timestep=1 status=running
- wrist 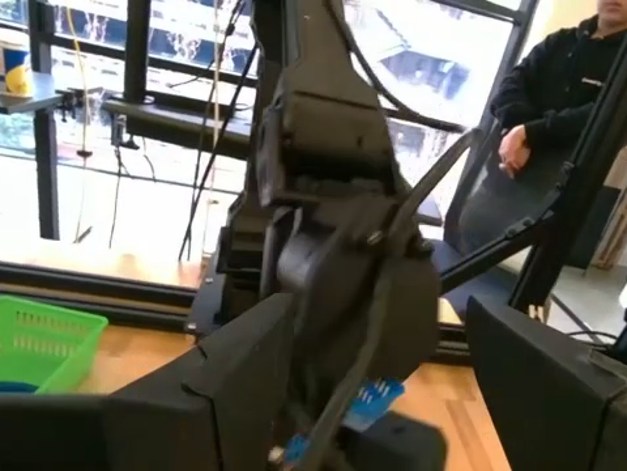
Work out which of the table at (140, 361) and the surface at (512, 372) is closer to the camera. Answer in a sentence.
Of the table at (140, 361) and the surface at (512, 372), nearest the camera position is the surface at (512, 372).
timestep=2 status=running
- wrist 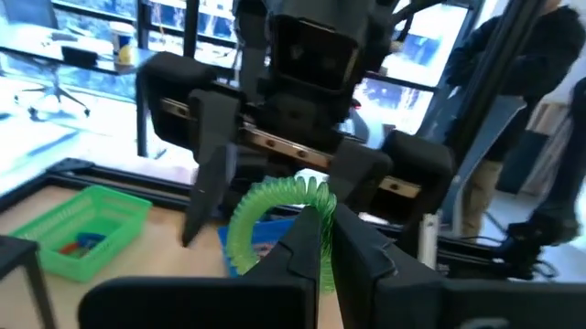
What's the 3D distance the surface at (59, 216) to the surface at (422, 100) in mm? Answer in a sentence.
The surface at (59, 216) and the surface at (422, 100) sit about 3352 millimeters from each other.
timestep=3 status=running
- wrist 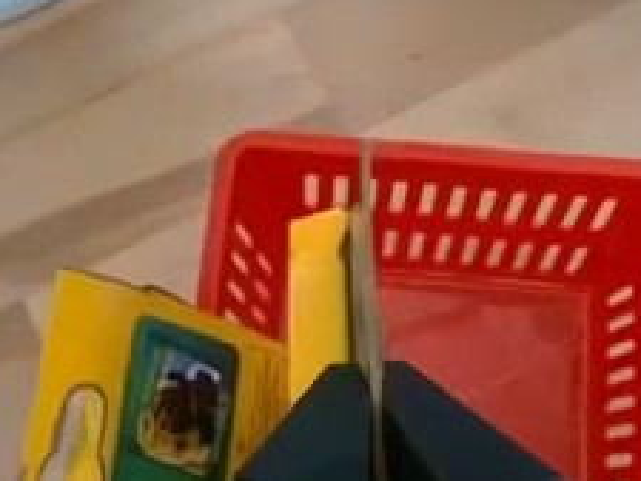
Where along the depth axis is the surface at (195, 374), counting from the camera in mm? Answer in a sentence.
The surface at (195, 374) lies at roughly 168 millimeters from the camera.
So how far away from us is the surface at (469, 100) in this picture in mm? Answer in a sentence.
The distance between the lens and the surface at (469, 100) is 279 millimeters.
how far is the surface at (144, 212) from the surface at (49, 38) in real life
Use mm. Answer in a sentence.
The distance separating the surface at (49, 38) and the surface at (144, 212) is roughly 66 millimeters.
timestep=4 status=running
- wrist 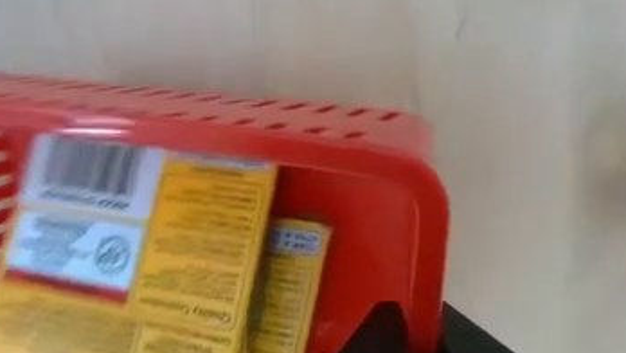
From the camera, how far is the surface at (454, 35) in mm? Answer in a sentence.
From the viewpoint of this photo, the surface at (454, 35) is 169 millimeters away.
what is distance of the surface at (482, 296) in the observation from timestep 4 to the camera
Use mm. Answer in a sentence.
The photo places the surface at (482, 296) in the observation from timestep 4 at a depth of 184 millimeters.
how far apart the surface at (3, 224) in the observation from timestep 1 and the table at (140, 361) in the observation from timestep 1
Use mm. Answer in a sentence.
The actual distance between the surface at (3, 224) in the observation from timestep 1 and the table at (140, 361) in the observation from timestep 1 is close to 2218 millimeters.
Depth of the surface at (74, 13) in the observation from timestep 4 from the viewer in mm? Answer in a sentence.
Along the camera's viewing axis, the surface at (74, 13) in the observation from timestep 4 is 179 millimeters out.
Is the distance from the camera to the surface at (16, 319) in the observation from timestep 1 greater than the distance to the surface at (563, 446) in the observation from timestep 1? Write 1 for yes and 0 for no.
1
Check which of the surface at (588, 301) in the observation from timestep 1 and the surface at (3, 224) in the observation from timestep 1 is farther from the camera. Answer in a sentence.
Of the surface at (588, 301) in the observation from timestep 1 and the surface at (3, 224) in the observation from timestep 1, the one sitting further away is the surface at (588, 301) in the observation from timestep 1.
